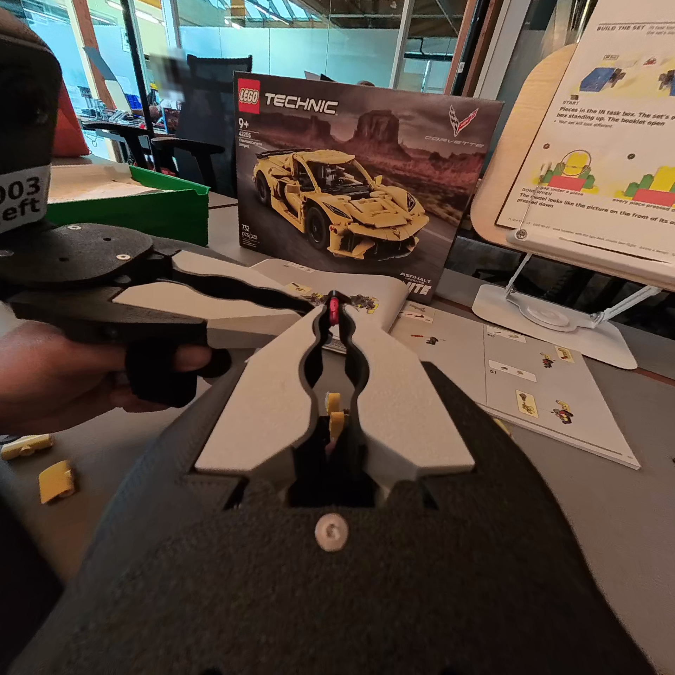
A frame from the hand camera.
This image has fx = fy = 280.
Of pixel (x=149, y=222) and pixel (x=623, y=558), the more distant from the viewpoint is pixel (x=149, y=222).
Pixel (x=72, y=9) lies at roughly 130.9 inches from the camera.
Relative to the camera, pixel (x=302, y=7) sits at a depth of 139.2 inches.
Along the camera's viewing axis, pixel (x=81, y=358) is 5.2 inches out.
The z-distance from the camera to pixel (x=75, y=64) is 148.0 inches.
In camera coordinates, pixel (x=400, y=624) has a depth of 1.6 inches.
